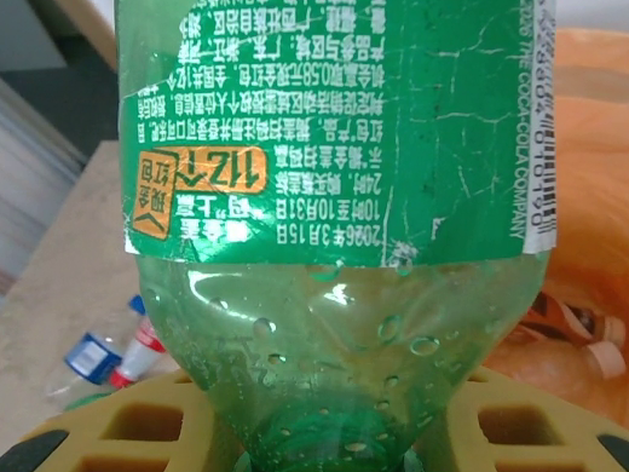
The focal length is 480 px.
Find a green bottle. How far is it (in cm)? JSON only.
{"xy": [338, 119], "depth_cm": 5.6}
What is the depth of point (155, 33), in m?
0.063
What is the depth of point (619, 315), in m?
0.445
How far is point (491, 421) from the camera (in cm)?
7.1
